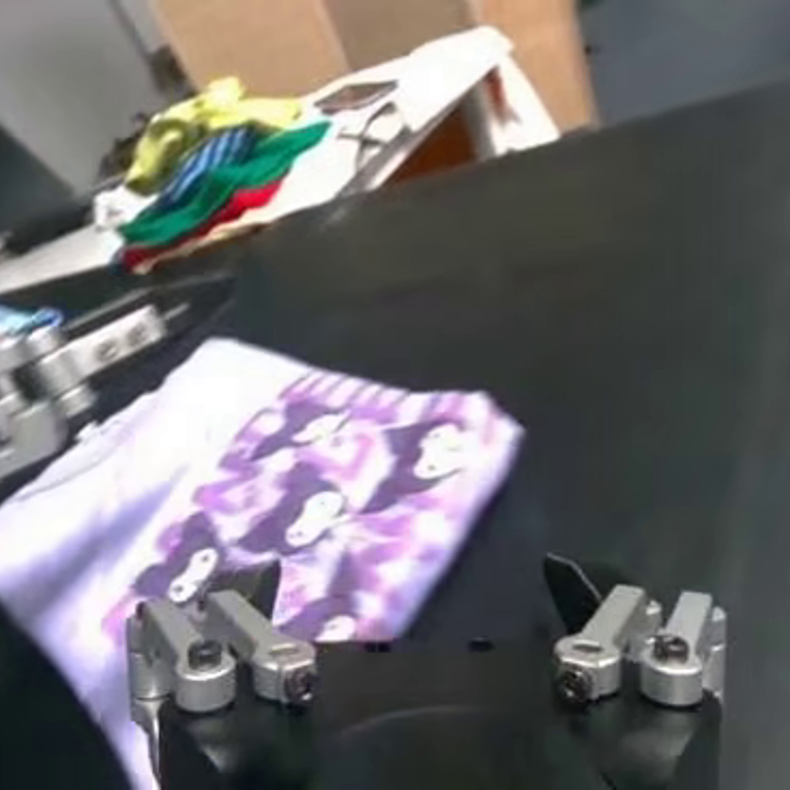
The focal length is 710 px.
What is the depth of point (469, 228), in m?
0.52
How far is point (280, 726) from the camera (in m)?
0.14
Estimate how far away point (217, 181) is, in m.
0.80
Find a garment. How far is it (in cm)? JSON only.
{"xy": [157, 226], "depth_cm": 86.4}
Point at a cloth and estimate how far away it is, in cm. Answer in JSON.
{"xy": [320, 471], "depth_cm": 33.1}
